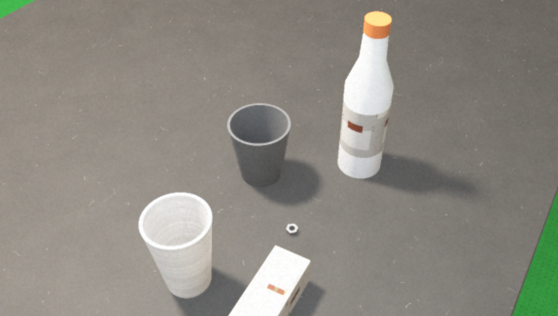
(1) Depth of the bottle seen at [367, 102] from the viewer? (in inches) Reply in plain English.
Solution: The bottle seen at [367, 102] appears at a camera distance of 26.2 in.
(2) At what distance from the camera does the cup seen at [175, 229] appear? (in inches) Reply in plain English.
Solution: Relative to the camera, the cup seen at [175, 229] sits at a depth of 24.7 in.
(3) Give me the range from the camera to pixel [7, 139]. (in inches) Reply in plain English.
Solution: Relative to the camera, pixel [7, 139] sits at a depth of 32.4 in.
(4) camera distance: pixel [241, 277] less than pixel [292, 168]?
Solution: yes
(5) Tell me how far into the scene pixel [520, 190] sits, measured from the camera. (in inches) Reply in plain English.
Solution: Looking through the camera, pixel [520, 190] is about 29.2 in away.
